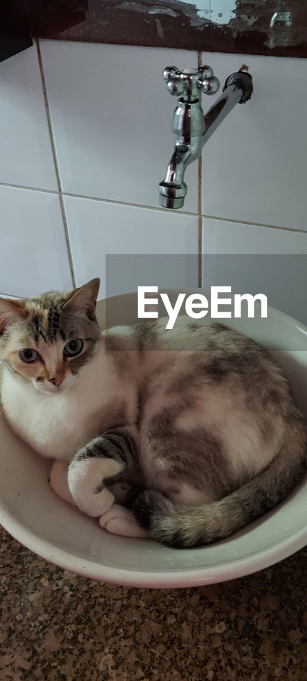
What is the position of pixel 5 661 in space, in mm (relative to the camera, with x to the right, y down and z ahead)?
(-155, 336, 664)

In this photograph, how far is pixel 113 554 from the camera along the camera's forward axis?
1.99 ft

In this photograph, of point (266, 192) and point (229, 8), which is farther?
point (266, 192)

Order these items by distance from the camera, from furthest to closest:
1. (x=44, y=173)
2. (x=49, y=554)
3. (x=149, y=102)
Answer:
(x=44, y=173)
(x=149, y=102)
(x=49, y=554)

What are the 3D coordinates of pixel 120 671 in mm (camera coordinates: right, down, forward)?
(-34, 339, 648)

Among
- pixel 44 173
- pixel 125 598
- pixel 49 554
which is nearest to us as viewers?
pixel 49 554

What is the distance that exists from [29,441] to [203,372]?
0.77 ft

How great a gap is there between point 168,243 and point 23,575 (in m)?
0.54

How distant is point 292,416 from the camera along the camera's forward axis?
75cm

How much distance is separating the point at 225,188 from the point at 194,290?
16 centimetres

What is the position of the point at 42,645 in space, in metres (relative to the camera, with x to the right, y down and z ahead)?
(-0.12, 0.33, 0.67)

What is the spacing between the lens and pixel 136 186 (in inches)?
37.7

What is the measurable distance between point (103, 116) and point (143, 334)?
0.34 metres

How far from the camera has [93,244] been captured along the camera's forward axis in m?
1.07

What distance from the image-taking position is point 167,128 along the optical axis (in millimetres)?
877

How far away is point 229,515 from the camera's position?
0.65m

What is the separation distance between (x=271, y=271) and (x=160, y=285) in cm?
21

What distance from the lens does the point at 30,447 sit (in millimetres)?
767

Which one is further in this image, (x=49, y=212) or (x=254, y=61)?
(x=49, y=212)

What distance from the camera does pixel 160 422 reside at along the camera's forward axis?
0.77 meters

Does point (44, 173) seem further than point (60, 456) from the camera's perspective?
Yes

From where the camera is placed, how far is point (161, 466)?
73cm

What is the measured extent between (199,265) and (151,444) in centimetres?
37
